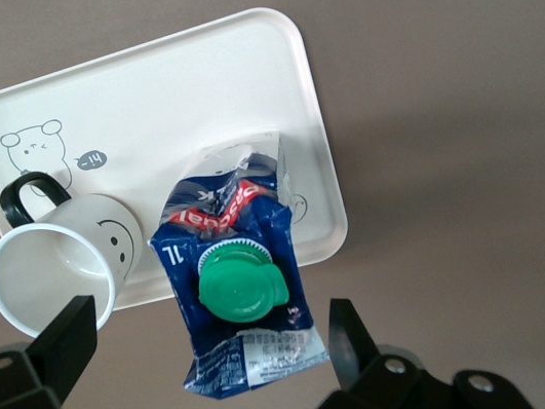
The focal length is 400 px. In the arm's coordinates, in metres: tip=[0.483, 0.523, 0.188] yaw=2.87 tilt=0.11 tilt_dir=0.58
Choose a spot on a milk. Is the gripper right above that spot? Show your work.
Milk: pixel (238, 281)
Going straight down, the gripper lands at: (216, 308)
Error right in the picture ≈ 0.010 m
Error up in the picture ≈ 0.017 m
Picture right, in the arm's axes = (cos(yaw), sin(yaw)) = (cos(2.87), sin(2.87)) = (-0.963, 0.268)
Picture up, in the arm's axes = (-sin(yaw), cos(yaw)) = (-0.268, -0.963)
Move = error right × picture right + error up × picture up = 0.010 × (-0.963, 0.268) + 0.017 × (-0.268, -0.963) = (-0.014, -0.014) m
New position = tip + move = (0.483, 0.523) + (-0.014, -0.014) = (0.469, 0.509) m
Length of the move = √((-0.014)² + (-0.014)²) = 0.01980 m
Lined up (within 0.02 m)? 0.01980 < 0.02, so yes
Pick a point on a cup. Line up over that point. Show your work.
Cup: pixel (55, 260)
Going straight down, the gripper lands at: (216, 308)
Error right in the picture ≈ -0.172 m
Error up in the picture ≈ -0.065 m (as if seen from straight overhead; perspective puts the point's pixel above the landing spot)
Picture right, in the arm's axes = (cos(yaw), sin(yaw)) = (cos(2.87), sin(2.87)) = (-0.963, 0.268)
Picture up, in the arm's axes = (-sin(yaw), cos(yaw)) = (-0.268, -0.963)
Move = error right × picture right + error up × picture up = -0.172 × (-0.963, 0.268) + (-0.065) × (-0.268, -0.963) = (0.183, 0.016) m
New position = tip + move = (0.483, 0.523) + (0.183, 0.016) = (0.666, 0.539) m
Length of the move = √(0.183² + 0.016²) = 0.184 m
Lined up to begin with (within 0.02 m)? 0.184 ≥ 0.02, so no
